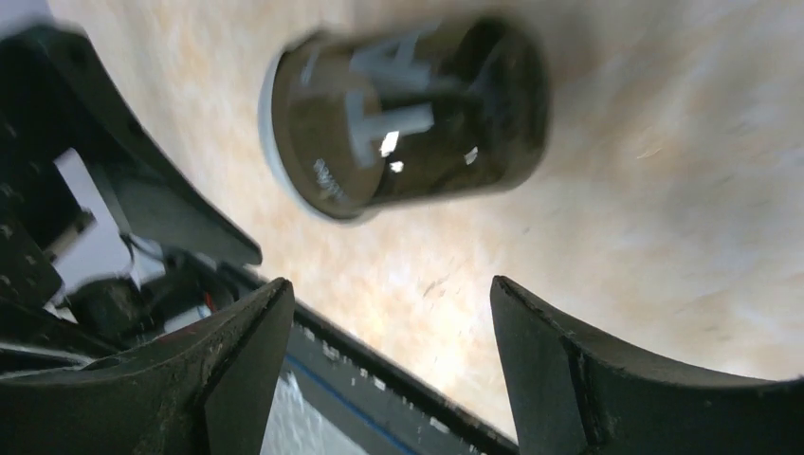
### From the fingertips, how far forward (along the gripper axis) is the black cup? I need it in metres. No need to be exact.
0.04

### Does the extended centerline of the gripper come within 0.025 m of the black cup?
Nope

